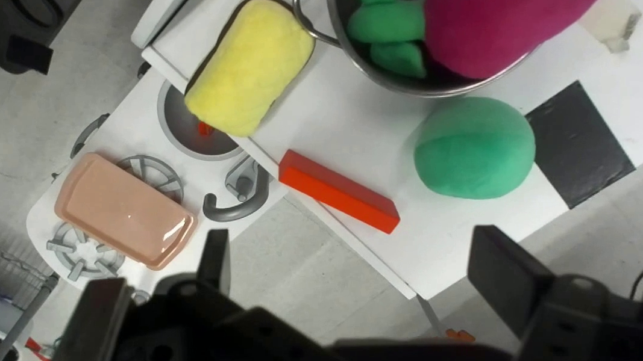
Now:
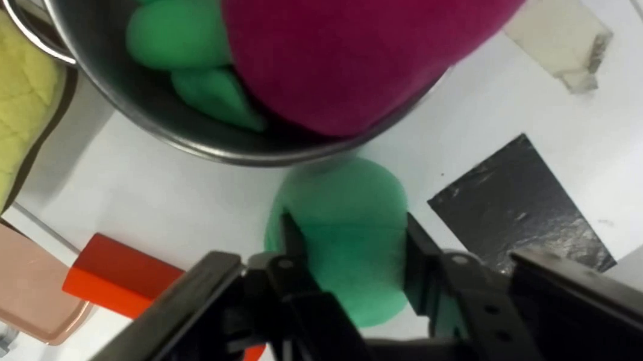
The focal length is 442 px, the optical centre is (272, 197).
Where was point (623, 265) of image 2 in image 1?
[640, 170]
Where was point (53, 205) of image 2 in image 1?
[262, 131]
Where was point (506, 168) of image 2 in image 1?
[565, 103]
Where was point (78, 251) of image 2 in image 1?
[276, 161]
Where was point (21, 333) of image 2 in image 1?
[127, 261]
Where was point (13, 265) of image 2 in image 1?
[126, 203]
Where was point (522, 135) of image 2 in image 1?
[577, 81]
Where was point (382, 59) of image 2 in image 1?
[515, 38]
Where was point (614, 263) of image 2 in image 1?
[634, 169]
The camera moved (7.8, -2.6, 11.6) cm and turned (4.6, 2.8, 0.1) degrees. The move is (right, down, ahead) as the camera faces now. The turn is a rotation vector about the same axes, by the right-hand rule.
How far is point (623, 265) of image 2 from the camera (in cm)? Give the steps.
Match in image 1: (640, 170)
Lens distortion: small
Without the rotation = (640, 170) rotated by (-4.6, -2.8, -0.1) degrees = (604, 205)
Parallax in y = 205 - 265 = -60 px
Pixels from centre = 205 - 197 = 8 px
Depth = (focal length * move down - pixels from centre * move ahead) / parallax = (442 * (-2.6) - 8 * 11.6) / (-60) = (-1149.2 - 92.8) / (-60) = -1242 / (-60) = 20.7 cm
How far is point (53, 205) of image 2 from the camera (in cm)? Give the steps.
Match in image 1: (262, 131)
Lens distortion: small
Without the rotation = (262, 131) rotated by (-4.6, -2.8, -0.1) degrees = (240, 167)
Parallax in x = 240 - 53 = 187 px
Pixels from centre = 240 - 272 = -32 px
Depth = (focal length * move right - pixels from centre * move ahead) / parallax = (442 * 7.8 - (-32) * 11.6) / 187 = (3447.6 - (-371.2)) / 187 = 3818.8 / 187 = 20.4 cm
